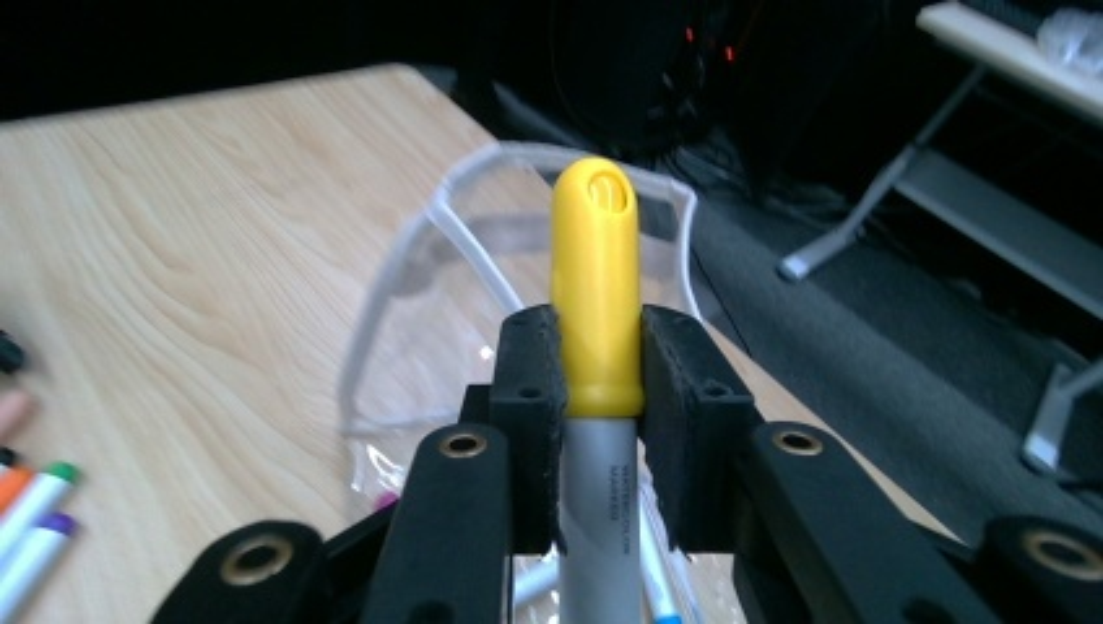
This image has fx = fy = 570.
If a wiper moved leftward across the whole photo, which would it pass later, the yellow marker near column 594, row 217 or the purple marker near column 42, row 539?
the purple marker
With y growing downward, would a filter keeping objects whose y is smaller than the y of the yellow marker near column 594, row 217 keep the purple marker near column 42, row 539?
no
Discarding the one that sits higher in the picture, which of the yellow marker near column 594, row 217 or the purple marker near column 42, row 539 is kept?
the purple marker
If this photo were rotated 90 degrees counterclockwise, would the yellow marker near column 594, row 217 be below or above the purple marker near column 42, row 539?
above
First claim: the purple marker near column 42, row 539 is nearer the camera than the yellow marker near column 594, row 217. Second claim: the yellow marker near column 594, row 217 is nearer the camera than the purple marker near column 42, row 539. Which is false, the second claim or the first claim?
the first claim
